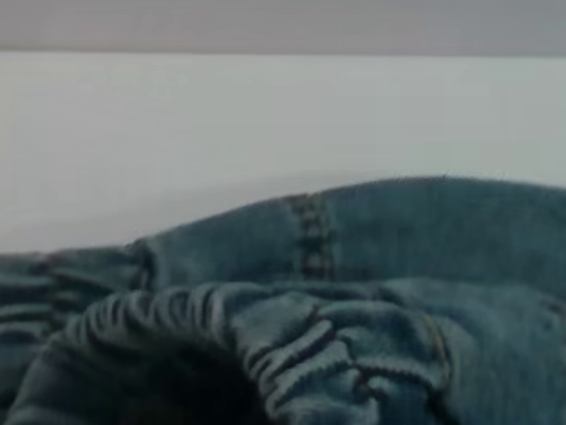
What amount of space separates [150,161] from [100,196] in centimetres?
2.2

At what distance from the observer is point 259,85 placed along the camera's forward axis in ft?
1.181

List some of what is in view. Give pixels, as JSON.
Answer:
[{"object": "ruffled waist", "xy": [158, 424]}]

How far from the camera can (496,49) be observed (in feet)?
1.317

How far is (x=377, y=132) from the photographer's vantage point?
1.187 ft

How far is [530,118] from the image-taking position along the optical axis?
389 mm

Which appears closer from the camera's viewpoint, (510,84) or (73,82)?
(73,82)

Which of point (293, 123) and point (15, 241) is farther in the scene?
point (293, 123)

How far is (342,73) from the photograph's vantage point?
1.235 feet

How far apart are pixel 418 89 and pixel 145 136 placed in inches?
4.09

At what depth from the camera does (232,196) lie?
1.063ft

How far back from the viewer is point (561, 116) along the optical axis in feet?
1.290

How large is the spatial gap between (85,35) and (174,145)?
4.7cm

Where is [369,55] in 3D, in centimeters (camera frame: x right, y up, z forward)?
(3.0, 5.5, 38.6)

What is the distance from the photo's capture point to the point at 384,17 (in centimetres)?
37.3

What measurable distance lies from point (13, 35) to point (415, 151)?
13.3cm

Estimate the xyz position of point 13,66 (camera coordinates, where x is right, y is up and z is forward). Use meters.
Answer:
(-0.083, 0.045, 0.334)
